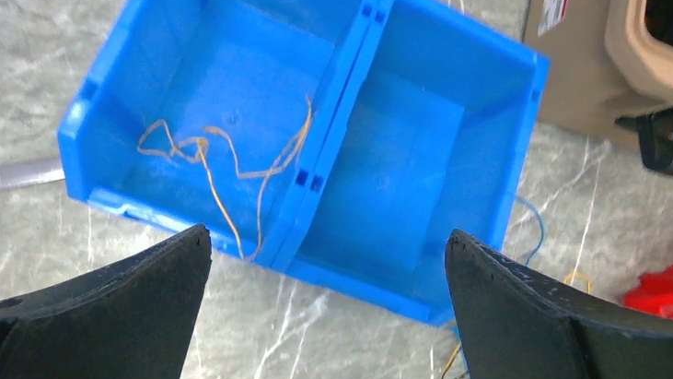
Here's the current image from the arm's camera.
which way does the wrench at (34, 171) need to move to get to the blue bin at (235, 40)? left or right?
right
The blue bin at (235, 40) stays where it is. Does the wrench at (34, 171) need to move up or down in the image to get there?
up
